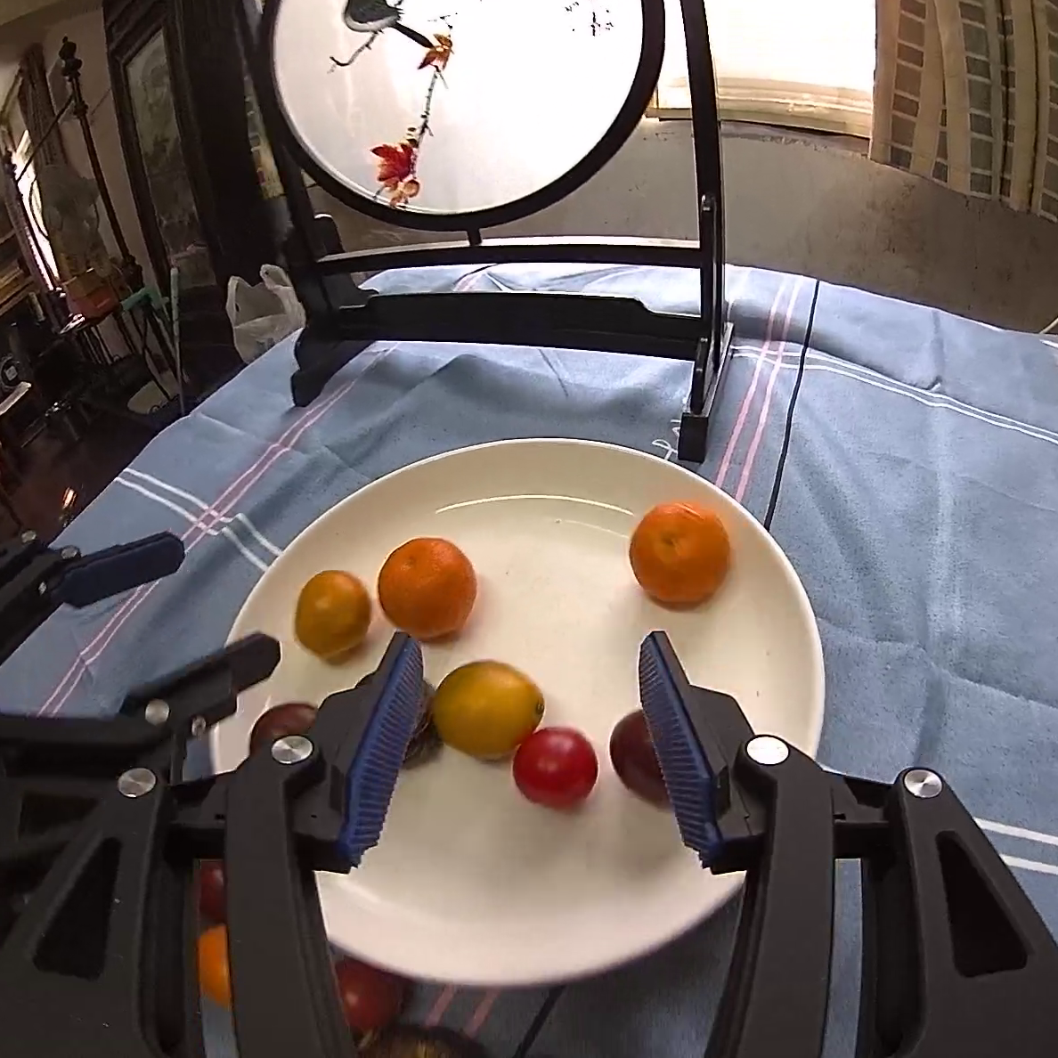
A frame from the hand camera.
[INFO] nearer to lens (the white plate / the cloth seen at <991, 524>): white plate
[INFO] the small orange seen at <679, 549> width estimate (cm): 4
